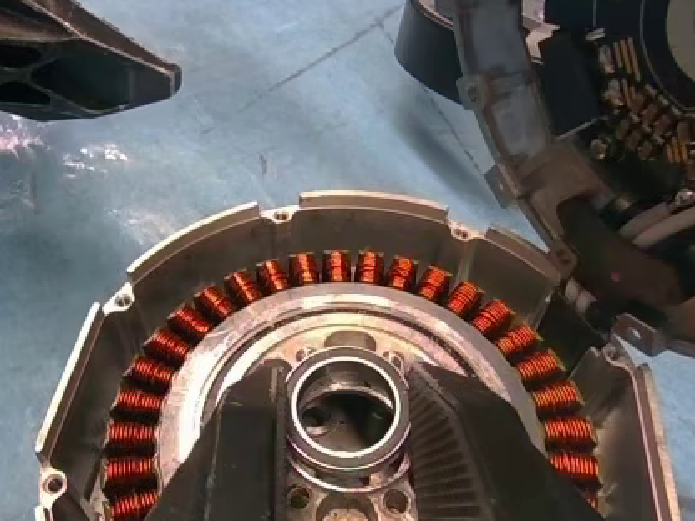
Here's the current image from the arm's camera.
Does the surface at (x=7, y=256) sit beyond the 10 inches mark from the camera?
Nope.
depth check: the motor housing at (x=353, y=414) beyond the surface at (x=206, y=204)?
Nope.
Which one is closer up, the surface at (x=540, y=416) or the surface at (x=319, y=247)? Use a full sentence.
In the depth comparison of the surface at (x=540, y=416) and the surface at (x=319, y=247), the closer one is the surface at (x=540, y=416).
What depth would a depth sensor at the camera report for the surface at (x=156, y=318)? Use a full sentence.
The surface at (x=156, y=318) has a depth from the camera of 4.7 inches.
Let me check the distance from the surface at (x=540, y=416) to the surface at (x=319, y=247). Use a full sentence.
The real-world distance between the surface at (x=540, y=416) and the surface at (x=319, y=247) is approximately 2.0 inches.
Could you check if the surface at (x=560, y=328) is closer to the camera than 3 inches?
Nope.
